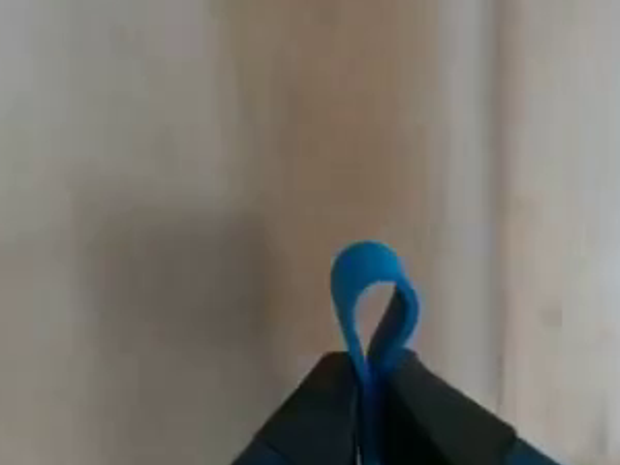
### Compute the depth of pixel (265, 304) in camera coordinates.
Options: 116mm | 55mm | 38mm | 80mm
116mm

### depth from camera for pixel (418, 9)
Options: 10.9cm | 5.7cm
10.9cm

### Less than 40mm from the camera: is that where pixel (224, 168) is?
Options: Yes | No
No

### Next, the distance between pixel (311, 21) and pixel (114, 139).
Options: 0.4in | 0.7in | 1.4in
1.4in

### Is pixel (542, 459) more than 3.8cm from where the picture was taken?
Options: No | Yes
Yes

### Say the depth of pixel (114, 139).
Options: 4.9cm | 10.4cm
10.4cm

